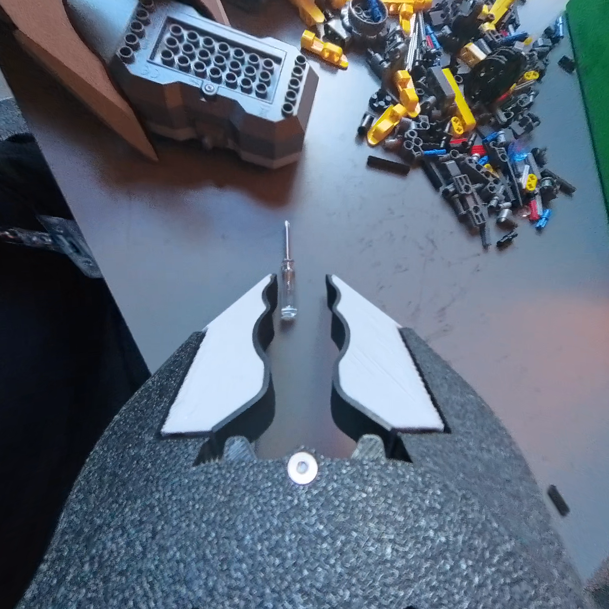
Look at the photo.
> Range to point (16, 142), in inches? Use a full sentence.
In camera coordinates, point (16, 142) has a depth of 10.0 inches.
> What's the camera's distance to point (1, 252), in inches? Use a full sentence.
The camera's distance to point (1, 252) comes out to 5.8 inches.
> What's the depth to point (160, 51), in inches? Use a full sentence.
In camera coordinates, point (160, 51) has a depth of 5.1 inches.
> Is point (351, 200) further away from the camera than point (585, 71)? Return a boolean.
false
